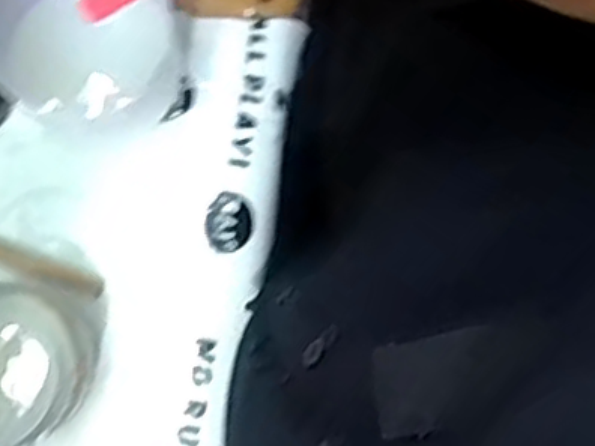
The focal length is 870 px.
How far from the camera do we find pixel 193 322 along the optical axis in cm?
48.7

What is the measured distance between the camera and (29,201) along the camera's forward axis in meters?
0.489

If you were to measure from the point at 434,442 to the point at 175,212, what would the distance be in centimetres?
24.9

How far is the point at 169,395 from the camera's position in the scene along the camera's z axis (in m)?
0.484

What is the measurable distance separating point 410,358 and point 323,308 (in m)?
0.077

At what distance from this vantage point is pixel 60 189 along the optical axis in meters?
0.493

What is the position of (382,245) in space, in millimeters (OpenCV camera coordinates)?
(38, 9, 398)

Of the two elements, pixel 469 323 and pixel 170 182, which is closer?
pixel 469 323

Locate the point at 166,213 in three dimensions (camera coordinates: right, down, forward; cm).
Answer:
(-7.5, -0.6, 49.7)

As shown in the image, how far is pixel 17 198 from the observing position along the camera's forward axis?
0.488m

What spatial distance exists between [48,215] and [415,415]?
267mm

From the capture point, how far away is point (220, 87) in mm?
505

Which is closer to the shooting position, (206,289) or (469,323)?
(469,323)

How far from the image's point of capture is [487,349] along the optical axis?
0.295 metres

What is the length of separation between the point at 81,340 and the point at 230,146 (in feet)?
0.442

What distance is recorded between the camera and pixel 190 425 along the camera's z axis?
484 millimetres

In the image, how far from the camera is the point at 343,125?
2.020 feet

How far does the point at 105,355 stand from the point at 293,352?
14.3 centimetres

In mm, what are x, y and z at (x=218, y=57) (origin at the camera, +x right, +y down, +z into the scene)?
(-47, -98, 505)

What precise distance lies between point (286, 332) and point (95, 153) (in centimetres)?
17.3

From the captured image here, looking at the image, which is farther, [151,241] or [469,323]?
[151,241]
